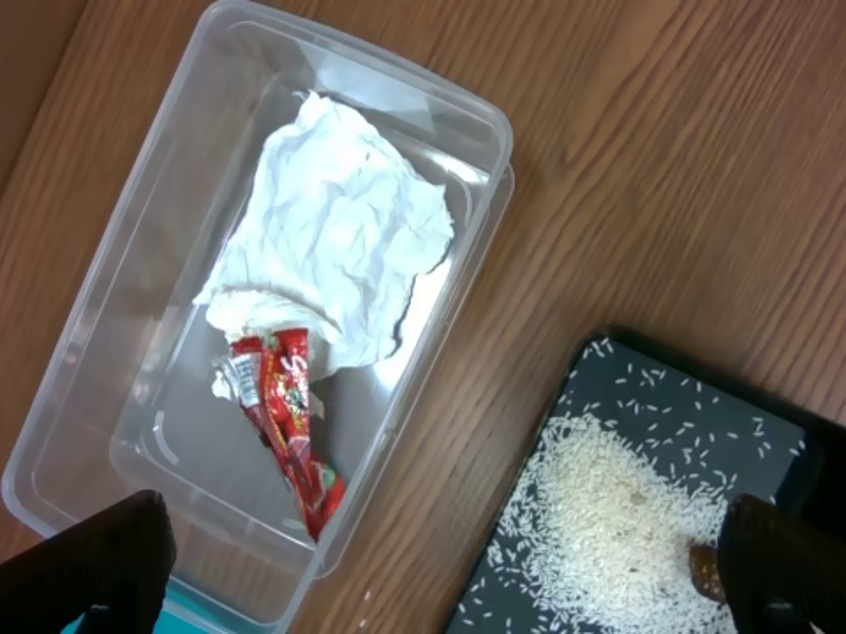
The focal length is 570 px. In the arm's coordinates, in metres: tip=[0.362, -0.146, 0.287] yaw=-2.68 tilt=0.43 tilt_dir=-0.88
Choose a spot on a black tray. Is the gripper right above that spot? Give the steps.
Black tray: at (816, 439)
Going straight down, the gripper lands at: (491, 362)
Error right in the image ≈ 0.206 m
Error up in the image ≈ -0.043 m
Image right, in the arm's axes = (cos(yaw), sin(yaw)) = (cos(-2.68), sin(-2.68)) = (-0.895, -0.445)
Image up, in the arm's axes = (-sin(yaw), cos(yaw)) = (0.445, -0.895)
Move = error right × image right + error up × image up = 0.206 × (-0.895, -0.445) + (-0.043) × (0.445, -0.895) = (-0.204, -0.053) m
Target = tip + move = (0.362, -0.146) + (-0.204, -0.053) = (0.158, -0.199) m
Length of the move = √((-0.204)² + (-0.053)²) = 0.211 m
Lined up (within 0.02 m)? 0.211 ≥ 0.02, so no
